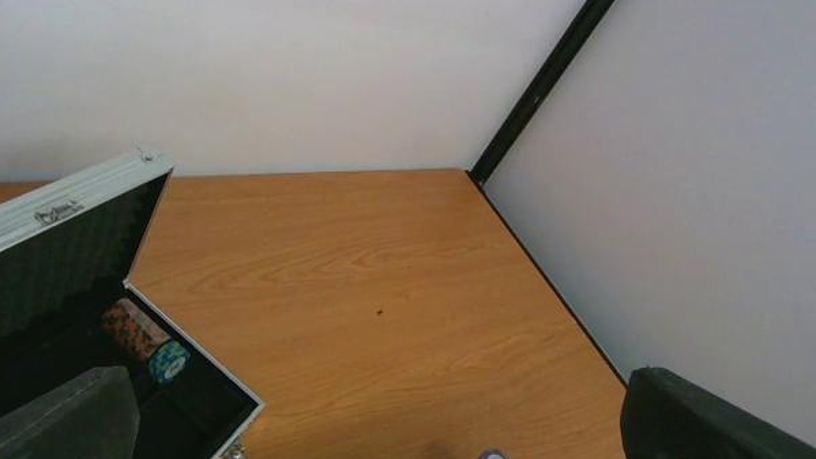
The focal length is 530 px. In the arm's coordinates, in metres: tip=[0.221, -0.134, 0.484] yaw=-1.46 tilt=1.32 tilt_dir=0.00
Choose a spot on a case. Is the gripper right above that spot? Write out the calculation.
Case: pixel (26, 232)
Where the gripper would land: below the picture
Gap right in the picture ≈ -0.159 m
Gap up in the picture ≈ 0.208 m
Picture right, in the arm's axes = (cos(yaw), sin(yaw)) = (cos(-1.46), sin(-1.46)) = (0.111, -0.994)
Picture up, in the arm's axes = (-sin(yaw), cos(yaw)) = (0.994, 0.111)
Move = gap right × picture right + gap up × picture up = -0.159 × (0.111, -0.994) + 0.208 × (0.994, 0.111) = (0.189, 0.181) m
New position = tip + move = (0.221, -0.134) + (0.189, 0.181) = (0.410, 0.047) m
Length of the move = √(0.189² + 0.181²) = 0.262 m
Lined up (within 0.02 m)? 0.262 ≥ 0.02, so no
